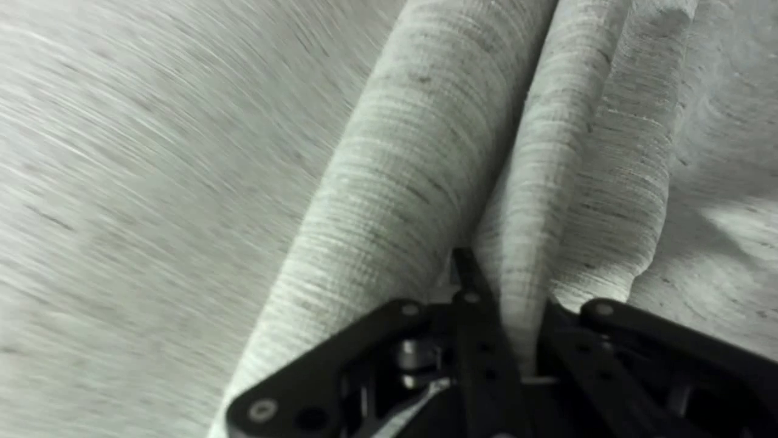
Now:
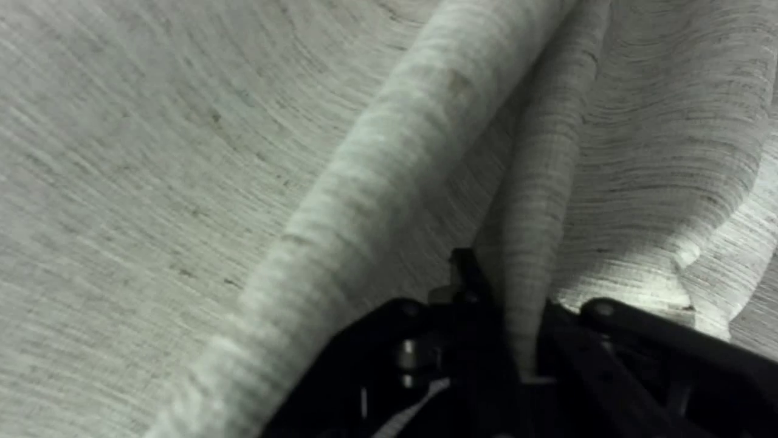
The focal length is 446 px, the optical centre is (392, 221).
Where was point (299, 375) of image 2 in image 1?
on the gripper
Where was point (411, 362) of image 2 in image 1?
on the gripper
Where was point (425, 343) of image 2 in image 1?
on the gripper
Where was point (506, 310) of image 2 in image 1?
on the gripper
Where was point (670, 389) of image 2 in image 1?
on the gripper
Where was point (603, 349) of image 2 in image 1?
on the gripper
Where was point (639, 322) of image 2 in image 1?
on the gripper
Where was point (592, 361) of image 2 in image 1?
on the gripper
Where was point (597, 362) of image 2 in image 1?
on the gripper
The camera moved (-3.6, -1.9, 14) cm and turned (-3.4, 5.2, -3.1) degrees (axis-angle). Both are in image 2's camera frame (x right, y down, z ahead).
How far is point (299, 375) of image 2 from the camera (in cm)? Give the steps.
In image 1: it moves with the camera, so can't triangulate
Depth by eye ~ 9.6 cm
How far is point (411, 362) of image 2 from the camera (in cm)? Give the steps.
In image 1: it moves with the camera, so can't triangulate
Depth by eye ~ 12.1 cm
